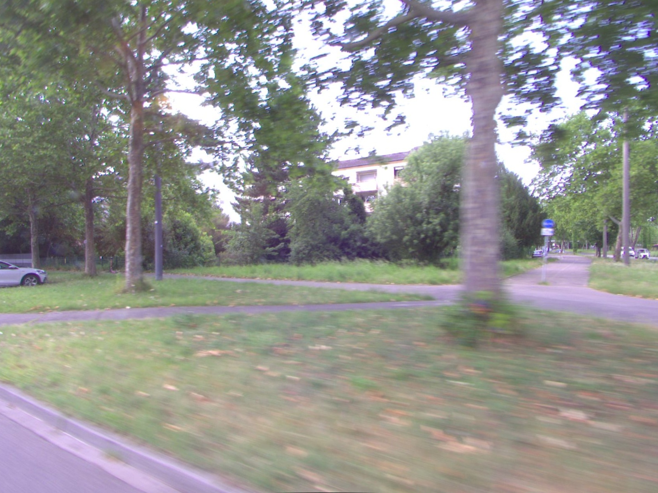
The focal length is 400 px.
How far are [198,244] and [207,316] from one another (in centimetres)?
2729

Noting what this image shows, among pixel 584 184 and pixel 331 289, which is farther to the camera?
pixel 584 184

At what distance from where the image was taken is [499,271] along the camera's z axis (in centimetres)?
578

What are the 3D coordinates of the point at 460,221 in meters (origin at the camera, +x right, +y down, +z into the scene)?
(8.23, -1.50, 25.43)

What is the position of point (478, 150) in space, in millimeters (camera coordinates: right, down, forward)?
(2154, -1333, 5872)

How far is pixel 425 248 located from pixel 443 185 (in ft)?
14.4

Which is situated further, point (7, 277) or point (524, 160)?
point (7, 277)

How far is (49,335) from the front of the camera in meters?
6.80

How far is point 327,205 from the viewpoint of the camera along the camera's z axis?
1101 inches

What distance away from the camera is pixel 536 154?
10.5 meters

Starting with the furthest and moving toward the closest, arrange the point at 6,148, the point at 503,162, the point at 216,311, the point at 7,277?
the point at 7,277, the point at 6,148, the point at 216,311, the point at 503,162

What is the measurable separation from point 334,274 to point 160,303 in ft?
33.1

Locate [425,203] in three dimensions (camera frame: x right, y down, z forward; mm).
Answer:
(5714, -2456, 24204)

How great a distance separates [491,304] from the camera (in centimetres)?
540

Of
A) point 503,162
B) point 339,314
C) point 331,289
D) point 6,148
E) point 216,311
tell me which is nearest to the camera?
point 503,162

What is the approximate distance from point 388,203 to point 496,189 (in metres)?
18.8

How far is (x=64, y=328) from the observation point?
7320 millimetres

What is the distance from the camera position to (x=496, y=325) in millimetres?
5260

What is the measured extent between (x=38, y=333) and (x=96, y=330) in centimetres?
85

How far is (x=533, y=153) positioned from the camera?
10.5 m

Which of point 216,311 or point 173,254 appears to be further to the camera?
point 173,254

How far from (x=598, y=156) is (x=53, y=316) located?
41132 millimetres

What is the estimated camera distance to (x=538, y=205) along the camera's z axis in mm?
47894
